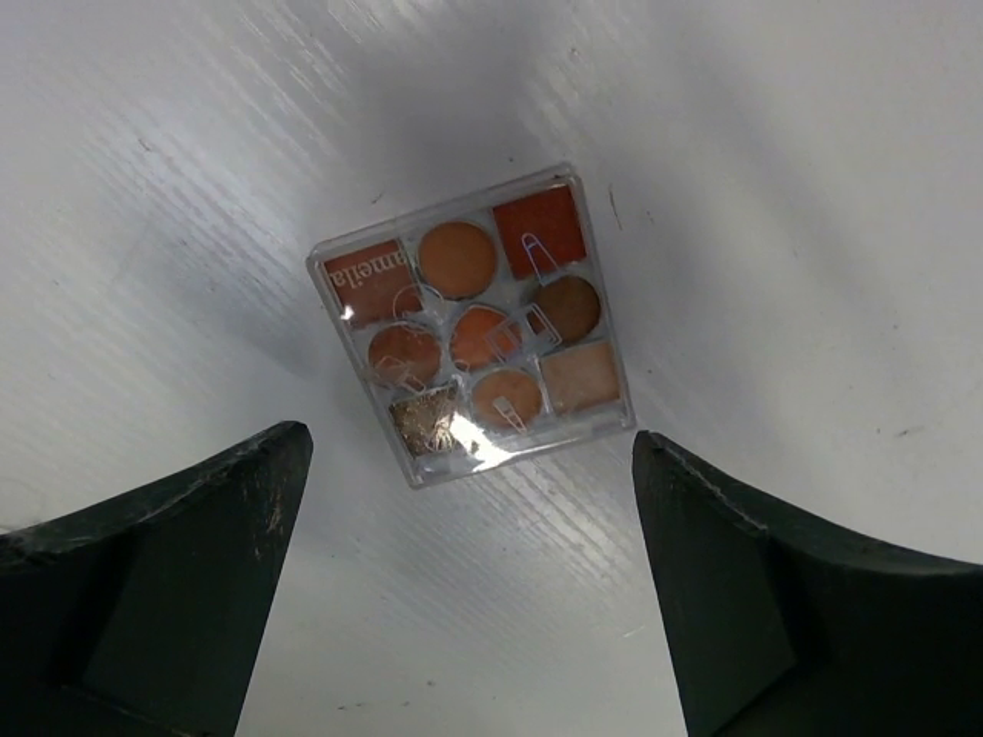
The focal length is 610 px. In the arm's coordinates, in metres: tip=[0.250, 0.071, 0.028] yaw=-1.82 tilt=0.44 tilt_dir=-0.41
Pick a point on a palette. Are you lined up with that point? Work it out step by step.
Palette: pixel (466, 303)
Where the gripper would land: (465, 410)
Gap right in the image ≈ 0.000 m
Gap up in the image ≈ 0.031 m
Image right, in the arm's axes = (cos(yaw), sin(yaw)) = (cos(-1.82), sin(-1.82)) = (-0.247, -0.969)
Image up, in the arm's axes = (-sin(yaw), cos(yaw)) = (0.969, -0.247)
Move = gap right × image right + gap up × image up = 0.000 × (-0.247, -0.969) + 0.031 × (0.969, -0.247) = (0.030, -0.008) m
Goal = tip + move = (0.250, 0.071) + (0.030, -0.008) = (0.280, 0.063) m
Distance to move = √(0.030² + (-0.008)²) = 0.031 m
Lined up (within 0.02 m)? 0.031 ≥ 0.02, so no
